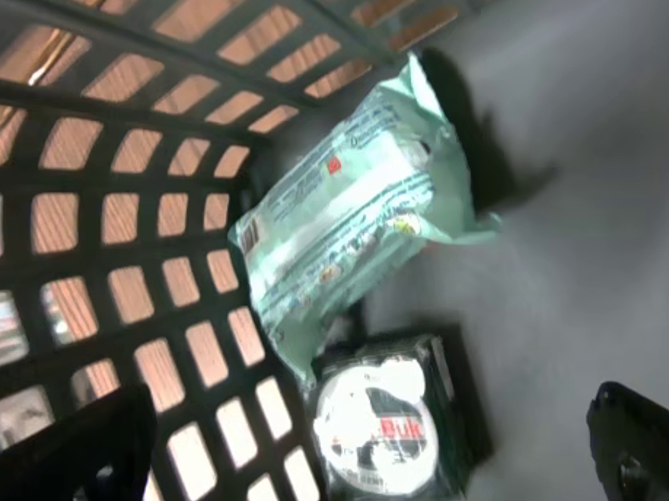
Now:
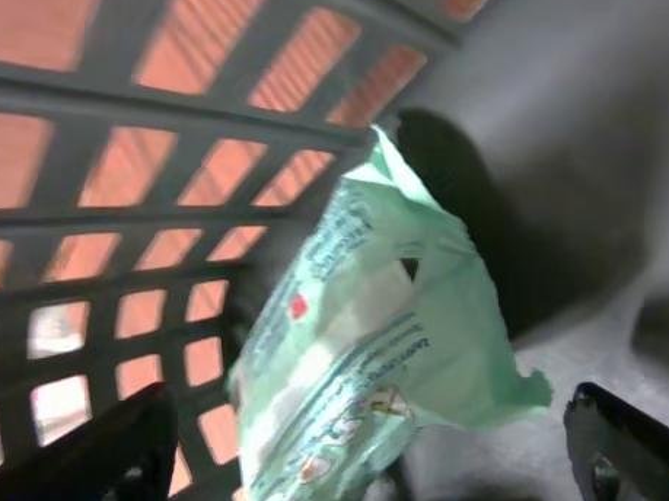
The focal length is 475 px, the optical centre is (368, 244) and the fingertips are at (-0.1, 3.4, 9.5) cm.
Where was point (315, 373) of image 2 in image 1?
[344, 208]
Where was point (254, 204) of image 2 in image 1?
[304, 90]
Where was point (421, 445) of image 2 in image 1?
[379, 291]
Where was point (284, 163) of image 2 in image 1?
[342, 64]
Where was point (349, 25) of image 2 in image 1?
out of view
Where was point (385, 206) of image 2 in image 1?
[406, 108]
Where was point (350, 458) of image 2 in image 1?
[356, 269]
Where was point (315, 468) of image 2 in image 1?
[332, 273]
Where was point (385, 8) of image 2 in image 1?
out of view
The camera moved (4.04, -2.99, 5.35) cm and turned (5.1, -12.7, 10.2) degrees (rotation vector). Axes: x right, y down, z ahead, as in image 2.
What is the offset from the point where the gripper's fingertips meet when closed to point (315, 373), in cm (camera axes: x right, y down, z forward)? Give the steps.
Same point in image 1: (344, 208)
Lens distortion: small
With the camera's turn undone = (344, 208) rotated by (-5.1, 12.7, -10.2) degrees = (447, 246)
Disparity in x = 447 - 315 = 132 px
Pixels from centre = 447 - 368 = 79 px
Depth = (focal length × move right - pixels from centre × move ahead) / disparity = (475 × 4.04 - 79 × 5.35) / 132 = (1919 - 422.65) / 132 = 1496.35 / 132 = 11.3 cm
Right of the camera = (x - centre x) × depth / focal length = (315 - 368) × 11.3 / 475 = -1.3 cm
Down from the camera = (y - centre y) × depth / focal length = (373 - 244) × 11.3 / 475 = 3.1 cm
From the fingertips = (right, down, depth) - fingertips = (-1.3, 3.1, 11.3) - (-0.1, 3.4, 9.5) = (-1.2, -0.3, 1.8) cm
Would the fingertips close on that exact spot? no
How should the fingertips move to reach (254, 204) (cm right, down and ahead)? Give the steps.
Same point in image 1: (304, 90)
Lens distortion: small
With the camera's turn undone = (304, 90) rotated by (-5.1, 12.7, -10.2) degrees = (388, 141)
Disparity in x = 388 - 254 = 134 px
Pixels from centre = 388 - 368 = 20 px
Depth = (focal length × move right - pixels from centre × move ahead) / disparity = (475 × 4.04 - 20 × 5.35) / 134 = (1919 - 107) / 134 = 1812 / 134 = 13.5 cm
Right of the camera = (x - centre x) × depth / focal length = (254 - 368) × 13.5 / 475 = -3.2 cm
Down from the camera = (y - centre y) × depth / focal length = (204 - 244) × 13.5 / 475 = -1.1 cm
From the fingertips = (right, down, depth) - fingertips = (-3.2, -1.1, 13.5) - (-0.1, 3.4, 9.5) = (-3.1, -4.5, 4.0) cm
Would the fingertips close on that exact spot? no
